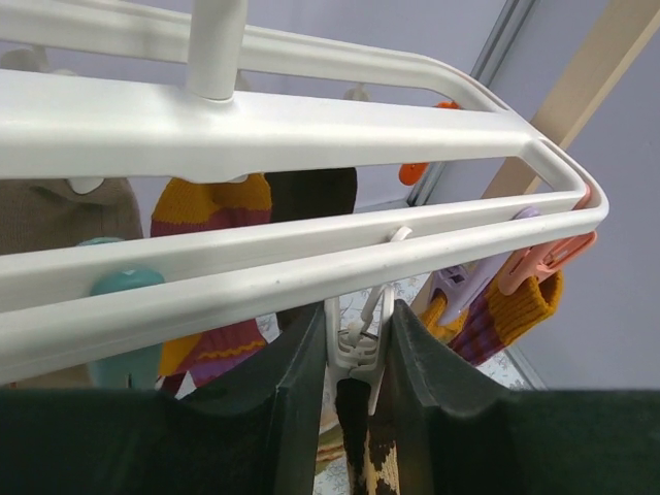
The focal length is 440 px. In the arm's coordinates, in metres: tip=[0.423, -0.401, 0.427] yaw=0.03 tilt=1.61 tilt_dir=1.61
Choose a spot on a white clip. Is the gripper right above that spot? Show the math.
White clip: pixel (356, 344)
Going straight down, the gripper lands at: (359, 308)
Gap right in the picture ≈ -0.001 m
Gap up in the picture ≈ -0.014 m
Picture right, in the arm's axes = (cos(yaw), sin(yaw)) = (cos(0.03), sin(0.03)) = (1.000, 0.030)
Picture up, in the arm's axes = (-sin(yaw), cos(yaw)) = (-0.030, 1.000)
Move = gap right × picture right + gap up × picture up = -0.001 × (1.000, 0.030) + (-0.014) × (-0.030, 1.000) = (-0.001, -0.014) m
New position = tip + move = (0.423, -0.401) + (-0.001, -0.014) = (0.422, -0.415) m
Length of the move = √((-0.001)² + (-0.014)²) = 0.014 m
Lined up (within 0.02 m)? 0.014 < 0.02, so yes
